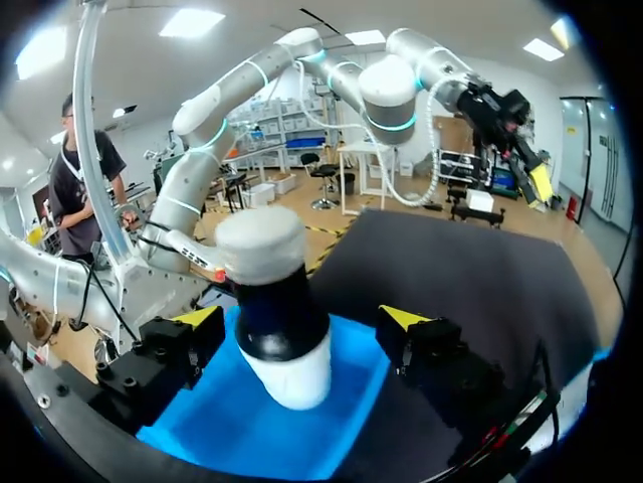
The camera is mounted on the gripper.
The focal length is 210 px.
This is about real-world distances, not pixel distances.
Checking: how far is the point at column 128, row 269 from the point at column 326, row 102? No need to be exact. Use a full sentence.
The actual distance between the point at column 128, row 269 and the point at column 326, row 102 is close to 163 inches.
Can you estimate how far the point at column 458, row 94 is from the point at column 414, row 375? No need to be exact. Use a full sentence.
distance from the point at column 414, row 375 to the point at column 458, row 94 is roughly 14 inches
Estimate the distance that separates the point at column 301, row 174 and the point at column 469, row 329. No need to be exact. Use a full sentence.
The 3D distance between the point at column 301, row 174 and the point at column 469, row 329 comes to 155 inches.
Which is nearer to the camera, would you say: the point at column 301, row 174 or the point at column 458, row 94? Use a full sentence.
Between the point at column 301, row 174 and the point at column 458, row 94, the one more in the foreground is the point at column 458, row 94.
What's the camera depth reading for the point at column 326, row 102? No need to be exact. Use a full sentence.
From where the picture was taken, the point at column 326, row 102 is about 136 inches away.
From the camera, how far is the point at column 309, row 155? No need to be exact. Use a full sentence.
Judging by eye, the point at column 309, row 155 is 96 inches from the camera.
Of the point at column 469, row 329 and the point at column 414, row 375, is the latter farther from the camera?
No.
